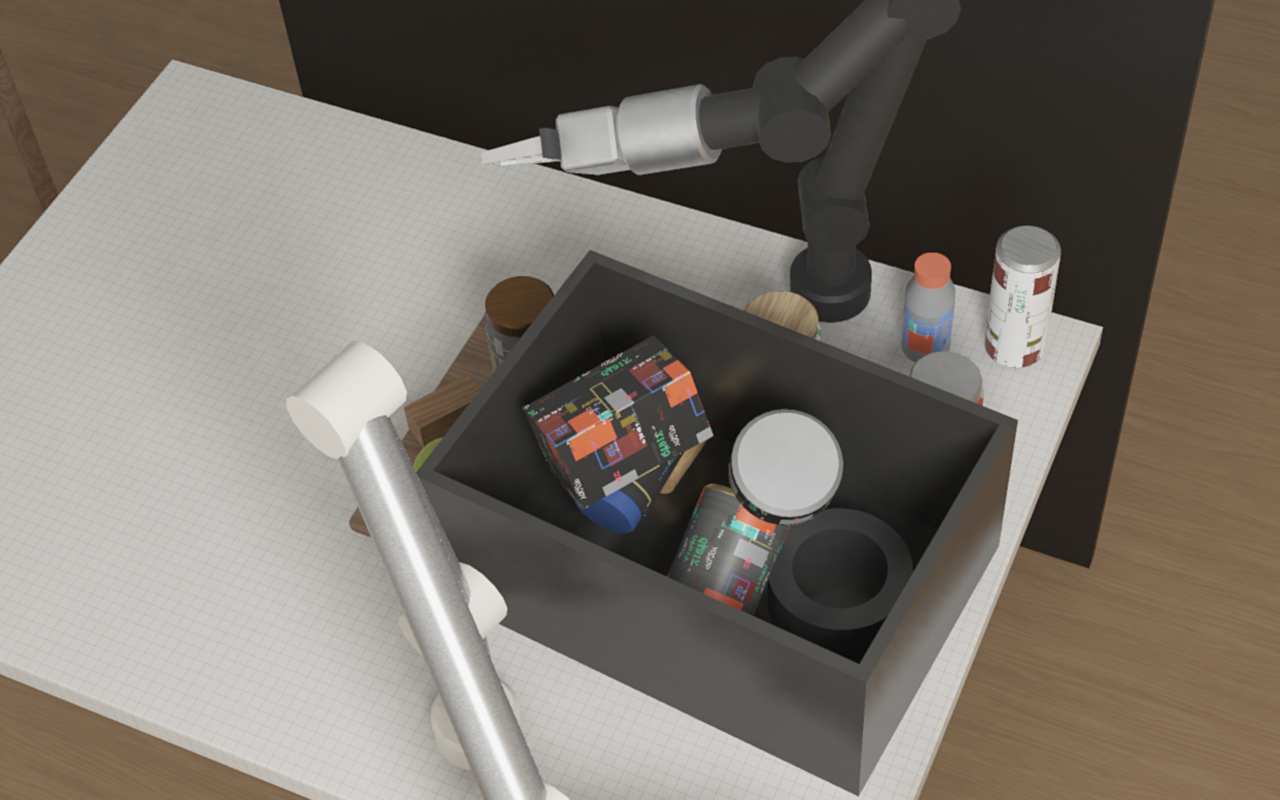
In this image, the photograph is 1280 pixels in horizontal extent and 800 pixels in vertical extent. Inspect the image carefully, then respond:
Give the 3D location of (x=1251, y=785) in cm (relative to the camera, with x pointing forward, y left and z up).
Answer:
(226.7, -67.9, -42.8)

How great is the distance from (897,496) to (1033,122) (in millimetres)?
466

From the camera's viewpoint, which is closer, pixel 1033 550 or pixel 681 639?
pixel 681 639

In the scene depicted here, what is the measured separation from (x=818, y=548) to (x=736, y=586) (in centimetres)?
11.5

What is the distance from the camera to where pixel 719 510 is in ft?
5.177

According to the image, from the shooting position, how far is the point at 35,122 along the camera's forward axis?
3037 millimetres

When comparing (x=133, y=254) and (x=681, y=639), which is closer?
(x=681, y=639)

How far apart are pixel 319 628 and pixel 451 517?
0.604ft

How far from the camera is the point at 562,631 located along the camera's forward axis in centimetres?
160.7

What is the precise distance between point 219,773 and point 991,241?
106.0 centimetres

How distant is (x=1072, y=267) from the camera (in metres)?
2.079

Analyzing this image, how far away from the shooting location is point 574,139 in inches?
64.57

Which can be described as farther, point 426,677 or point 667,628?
point 426,677

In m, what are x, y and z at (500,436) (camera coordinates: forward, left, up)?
(1.635, 0.112, -0.029)

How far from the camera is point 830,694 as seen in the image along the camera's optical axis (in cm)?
145.3

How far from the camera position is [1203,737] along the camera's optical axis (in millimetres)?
2307

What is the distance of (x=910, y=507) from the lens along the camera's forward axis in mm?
1689
